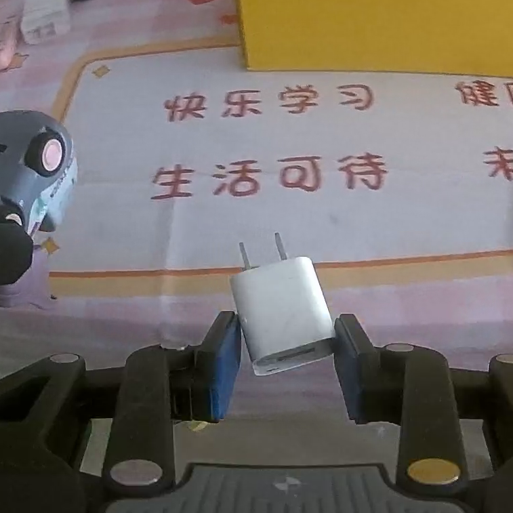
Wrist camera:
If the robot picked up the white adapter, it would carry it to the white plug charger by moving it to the right in the frame.
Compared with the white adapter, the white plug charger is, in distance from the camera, closer.
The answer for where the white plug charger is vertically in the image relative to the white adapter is down.
